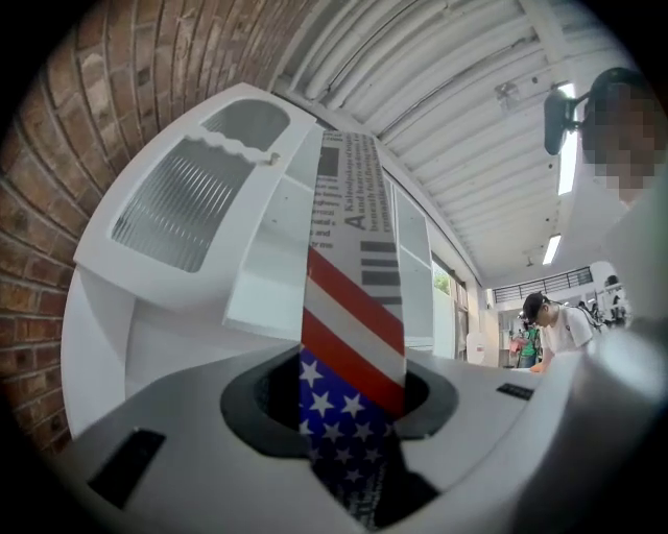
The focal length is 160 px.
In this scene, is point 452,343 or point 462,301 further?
point 462,301

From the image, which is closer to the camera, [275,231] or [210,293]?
[210,293]

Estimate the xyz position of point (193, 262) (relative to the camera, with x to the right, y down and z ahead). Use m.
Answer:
(-0.210, -0.005, 0.186)

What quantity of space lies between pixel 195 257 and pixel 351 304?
0.248 meters

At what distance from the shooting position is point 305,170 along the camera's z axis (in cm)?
59.5

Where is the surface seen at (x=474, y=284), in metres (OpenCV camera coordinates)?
(3.272, 0.437, 2.999)

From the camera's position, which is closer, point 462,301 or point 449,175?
point 449,175

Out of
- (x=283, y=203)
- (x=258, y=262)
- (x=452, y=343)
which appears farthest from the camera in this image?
(x=452, y=343)

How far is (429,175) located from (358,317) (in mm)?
2041

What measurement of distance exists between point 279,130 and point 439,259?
2956 mm

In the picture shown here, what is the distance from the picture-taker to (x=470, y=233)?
2.087m

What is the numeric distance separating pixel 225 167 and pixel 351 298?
0.351 meters

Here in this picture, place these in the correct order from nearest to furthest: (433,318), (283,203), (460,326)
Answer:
(283,203) → (433,318) → (460,326)

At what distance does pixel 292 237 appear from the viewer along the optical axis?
547 mm

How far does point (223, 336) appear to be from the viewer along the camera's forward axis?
0.187m

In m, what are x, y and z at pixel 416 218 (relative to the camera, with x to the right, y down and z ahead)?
(0.434, -0.253, 0.768)

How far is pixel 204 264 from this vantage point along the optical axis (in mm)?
188

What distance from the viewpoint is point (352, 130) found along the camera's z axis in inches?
41.24

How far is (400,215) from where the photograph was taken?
2.514ft

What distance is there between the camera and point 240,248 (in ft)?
0.730

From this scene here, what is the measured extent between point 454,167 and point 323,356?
6.868 ft

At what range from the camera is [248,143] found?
276 millimetres

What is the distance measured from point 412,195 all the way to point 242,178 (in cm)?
176.8
